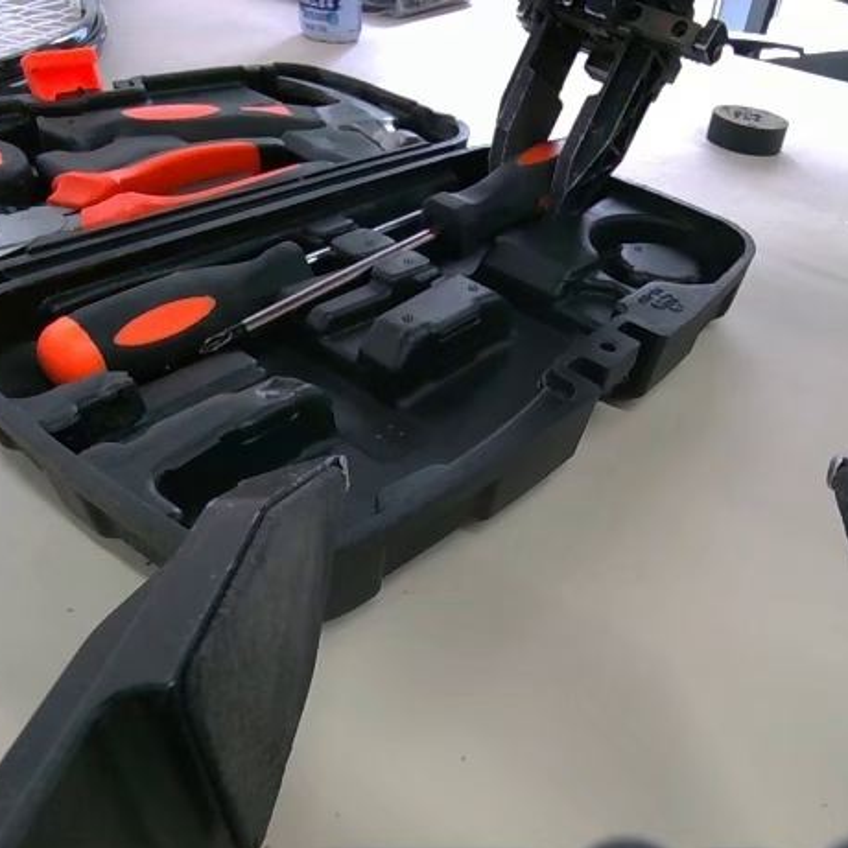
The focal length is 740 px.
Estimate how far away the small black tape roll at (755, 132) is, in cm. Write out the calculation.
Physical size ≈ 4.9 cm
Endpoints: (711, 121), (784, 139)
Size in pixels = √((784 - 711)² + (139 - 121)²) = 75 px
Depth = focal length · physical size / size in pixels = 740 · 4.9 / 75 = 48.3 cm
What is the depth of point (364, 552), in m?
0.154
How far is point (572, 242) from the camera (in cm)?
27.6
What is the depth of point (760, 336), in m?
0.293
